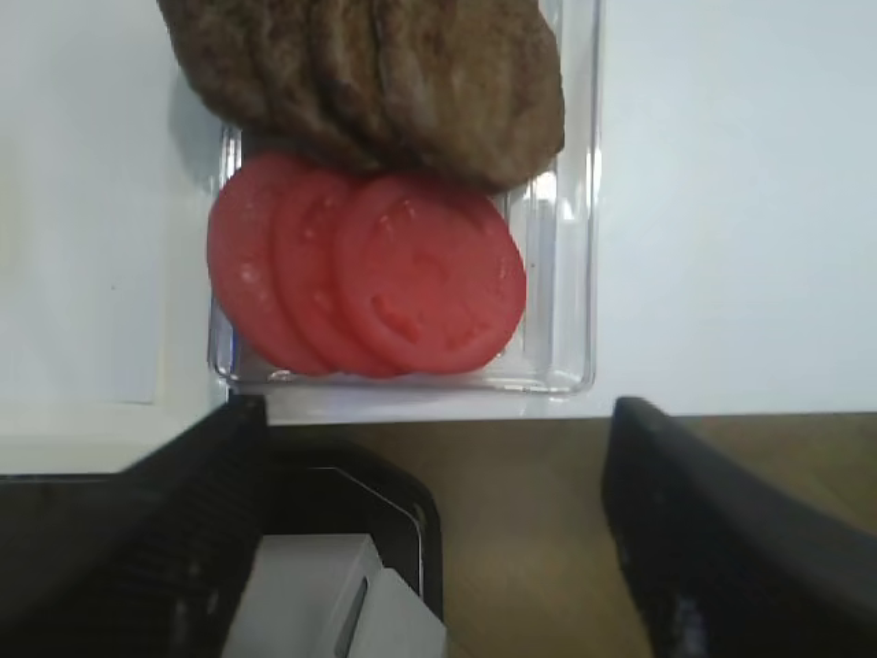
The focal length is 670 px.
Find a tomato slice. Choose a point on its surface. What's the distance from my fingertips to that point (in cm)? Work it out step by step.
Where the fingertips would meet: at (439, 445), depth ~ 12.2 cm
Tomato slice: at (430, 274), depth ~ 24.9 cm
Ahead = object depth - fingertip depth = 24.9 - 12.2 = 12.7 cm
Right of the fingertips ~ -0.4 cm
Down from the fingertips ~ -3.8 cm
Total distance = sqrt(ahead**2 + right**2 + down**2) = sqrt(12.7**2 + (-0.4)**2 + (-3.8)**2) = 13.3 cm
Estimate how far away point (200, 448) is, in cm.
9.4
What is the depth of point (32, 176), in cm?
28.1
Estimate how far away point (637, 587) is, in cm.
10.8
